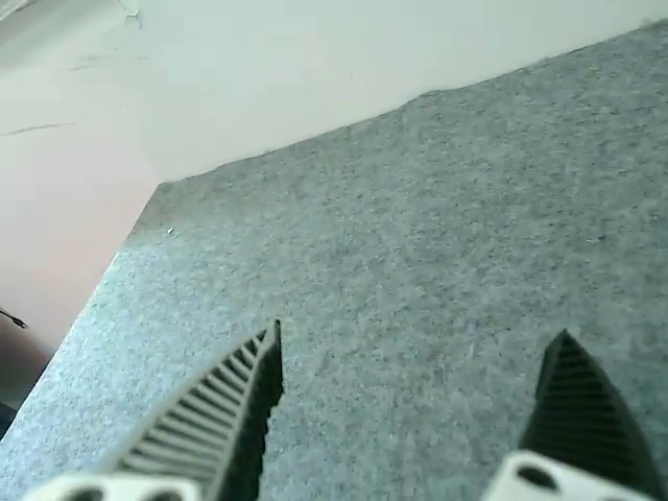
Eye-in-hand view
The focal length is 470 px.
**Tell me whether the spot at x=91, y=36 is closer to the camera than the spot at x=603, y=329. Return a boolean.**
false

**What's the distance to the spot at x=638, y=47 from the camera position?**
roughly 39.3 centimeters

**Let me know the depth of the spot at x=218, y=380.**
roughly 10.0 centimeters

